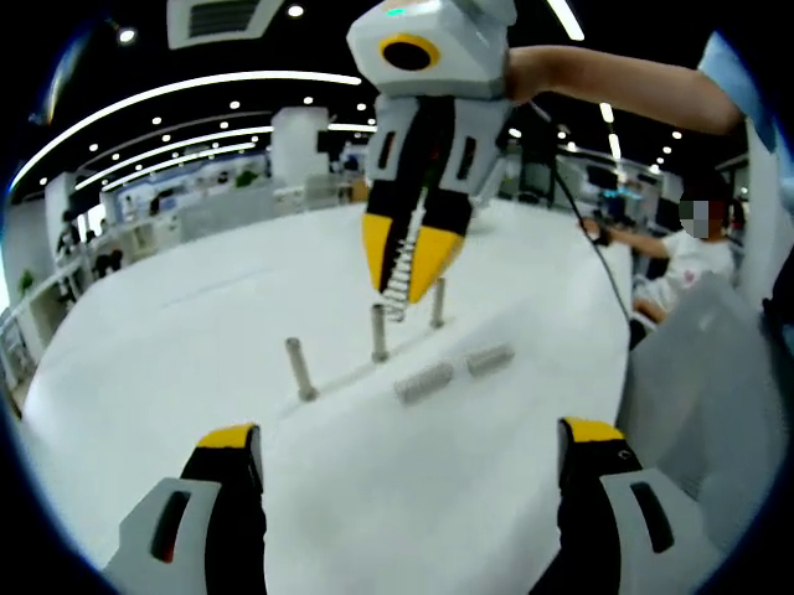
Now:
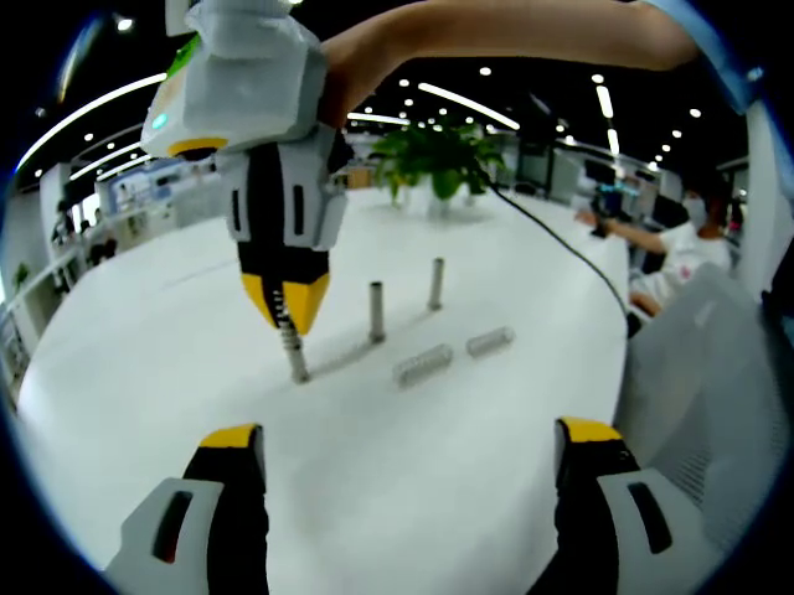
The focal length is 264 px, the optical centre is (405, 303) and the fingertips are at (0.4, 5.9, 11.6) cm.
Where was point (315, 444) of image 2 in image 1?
[321, 459]
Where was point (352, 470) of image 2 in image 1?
[357, 484]
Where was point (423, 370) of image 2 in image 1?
[424, 388]
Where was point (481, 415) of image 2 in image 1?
[482, 432]
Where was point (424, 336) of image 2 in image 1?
[427, 354]
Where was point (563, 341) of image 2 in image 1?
[564, 356]
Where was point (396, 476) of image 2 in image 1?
[398, 490]
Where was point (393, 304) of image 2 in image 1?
[396, 324]
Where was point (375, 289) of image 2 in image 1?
[377, 311]
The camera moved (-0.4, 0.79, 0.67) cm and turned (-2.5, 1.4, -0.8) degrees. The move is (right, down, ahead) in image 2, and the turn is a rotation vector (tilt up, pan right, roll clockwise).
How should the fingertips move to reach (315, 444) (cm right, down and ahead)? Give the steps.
In image 1: (321, 459)
Lens distortion: too large to triangulate
Estimated depth: about 14.9 cm
Right of the camera: about -5.9 cm
Down from the camera: about 9.3 cm
From the fingertips = (right, down, depth) - fingertips = (-5.9, 9.3, 14.9) - (0.4, 5.9, 11.6) = (-6.3, 3.4, 3.3) cm
If I closed now, would that point be between the fingertips? no
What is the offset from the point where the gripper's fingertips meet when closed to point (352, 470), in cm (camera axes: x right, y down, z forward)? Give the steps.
In image 1: (357, 484)
Lens distortion: too large to triangulate
Estimated depth: about 13.5 cm
Right of the camera: about -3.2 cm
Down from the camera: about 10.1 cm
From the fingertips = (right, down, depth) - fingertips = (-3.2, 10.1, 13.5) - (0.4, 5.9, 11.6) = (-3.6, 4.2, 1.9) cm
If I closed now, would that point be between the fingertips? no
